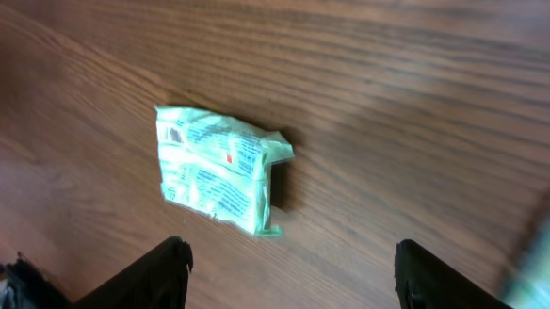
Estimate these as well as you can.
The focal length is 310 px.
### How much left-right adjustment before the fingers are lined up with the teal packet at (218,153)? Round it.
Left by 5 cm

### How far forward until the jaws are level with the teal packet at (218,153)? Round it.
10 cm

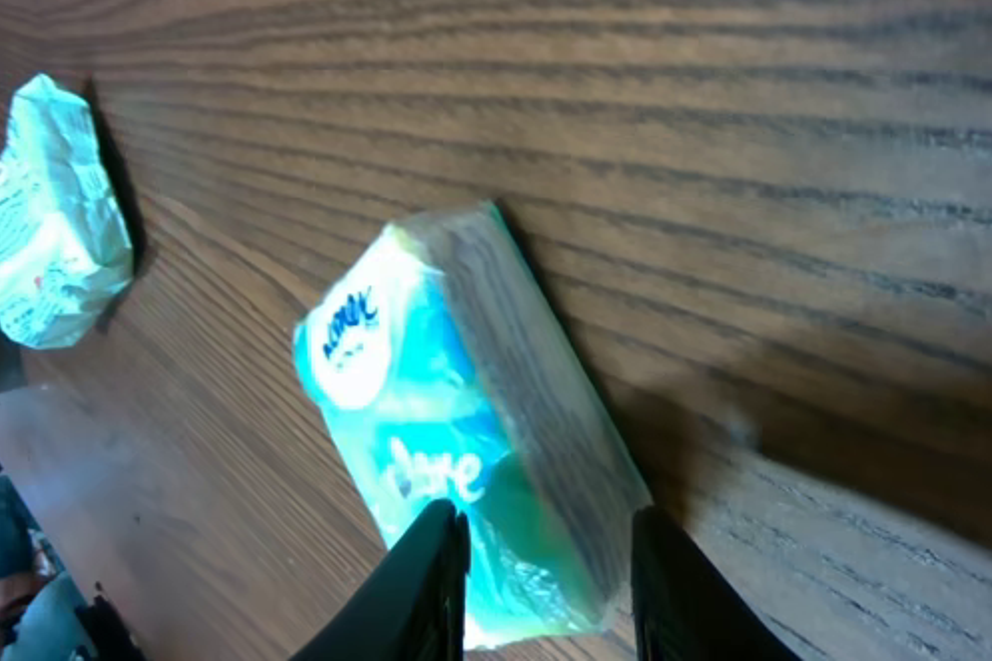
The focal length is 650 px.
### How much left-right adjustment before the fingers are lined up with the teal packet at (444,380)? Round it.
Left by 2 cm

